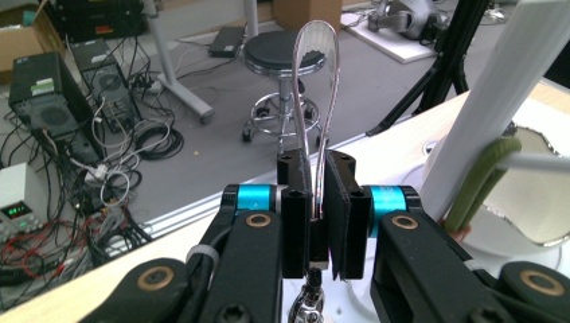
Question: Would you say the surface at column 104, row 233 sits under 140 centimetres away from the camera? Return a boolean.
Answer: True

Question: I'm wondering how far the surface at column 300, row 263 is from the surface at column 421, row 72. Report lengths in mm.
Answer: 2125 millimetres.

